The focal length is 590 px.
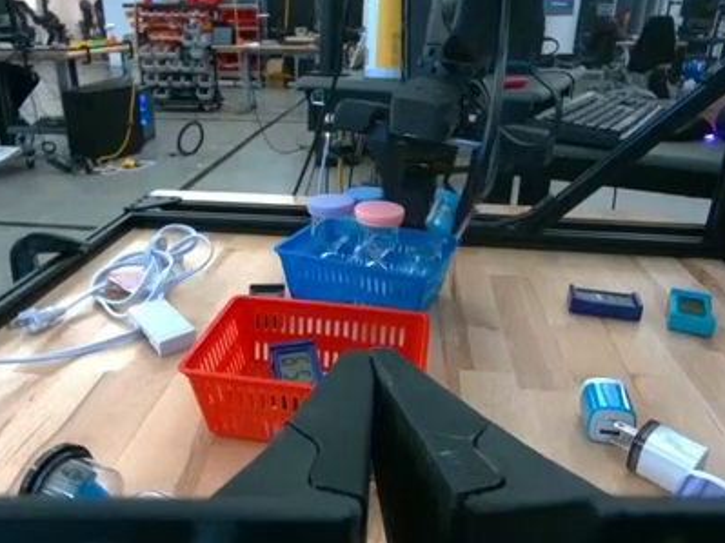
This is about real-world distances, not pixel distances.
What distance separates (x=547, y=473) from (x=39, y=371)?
1.570 ft

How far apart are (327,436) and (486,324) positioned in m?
0.493

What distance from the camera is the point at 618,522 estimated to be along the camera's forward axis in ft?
0.118

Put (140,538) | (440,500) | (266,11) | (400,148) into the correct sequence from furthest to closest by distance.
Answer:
(266,11) > (400,148) > (440,500) > (140,538)

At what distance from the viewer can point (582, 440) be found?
40.4 cm

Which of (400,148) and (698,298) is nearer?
(400,148)

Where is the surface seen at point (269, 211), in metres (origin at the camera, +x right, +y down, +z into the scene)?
(-0.126, -0.081, 0.790)

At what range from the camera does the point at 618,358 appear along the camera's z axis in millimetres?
503

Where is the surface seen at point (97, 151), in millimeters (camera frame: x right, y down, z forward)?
(-1952, -882, 4172)

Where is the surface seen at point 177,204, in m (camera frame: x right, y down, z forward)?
(-0.256, -0.093, 0.794)

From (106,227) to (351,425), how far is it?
0.713 metres

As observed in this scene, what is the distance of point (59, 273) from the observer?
1.962 feet

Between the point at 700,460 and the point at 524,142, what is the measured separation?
0.254m

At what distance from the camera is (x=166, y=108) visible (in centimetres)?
516.6

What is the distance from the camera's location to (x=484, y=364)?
0.486 meters

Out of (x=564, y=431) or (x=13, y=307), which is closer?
(x=564, y=431)

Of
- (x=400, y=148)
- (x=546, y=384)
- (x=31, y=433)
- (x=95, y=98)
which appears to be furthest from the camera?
(x=95, y=98)

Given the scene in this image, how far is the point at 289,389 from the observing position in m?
0.352

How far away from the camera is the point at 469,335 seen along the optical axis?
0.529 m

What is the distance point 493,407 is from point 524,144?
0.206 meters

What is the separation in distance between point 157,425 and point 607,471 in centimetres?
29.5

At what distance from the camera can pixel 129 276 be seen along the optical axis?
58.0cm

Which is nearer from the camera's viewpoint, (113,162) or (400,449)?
(400,449)
